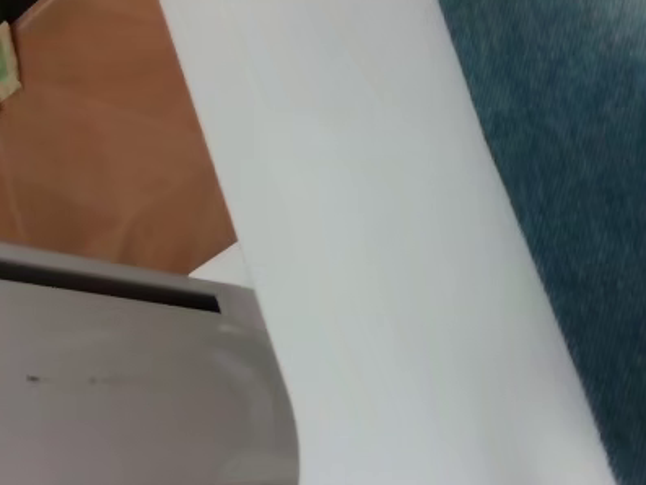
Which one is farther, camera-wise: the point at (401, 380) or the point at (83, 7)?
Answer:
The point at (83, 7)
